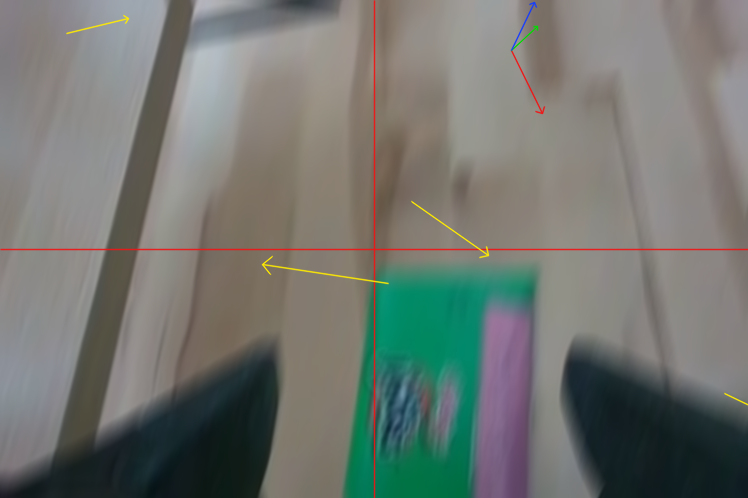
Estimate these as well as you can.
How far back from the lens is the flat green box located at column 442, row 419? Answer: 12 centimeters
